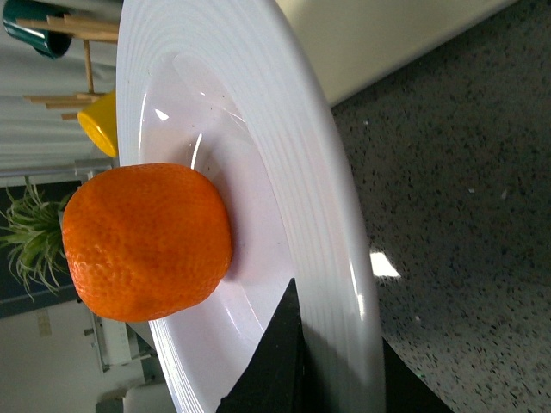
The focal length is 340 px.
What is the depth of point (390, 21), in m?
0.167
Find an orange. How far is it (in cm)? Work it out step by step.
Position in the image: (148, 237)
Edges: (66, 257), (229, 224)
Size in pixels = √((229 - 66)² + (257 - 224)²) = 166 px
Actual size ≈ 6.3 cm
Depth = focal length × actual size / size in pixels = 340 × 6.3 / 166 = 12.9 cm
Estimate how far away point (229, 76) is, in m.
0.079
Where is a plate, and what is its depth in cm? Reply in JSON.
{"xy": [220, 98], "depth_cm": 13.4}
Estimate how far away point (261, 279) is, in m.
0.150
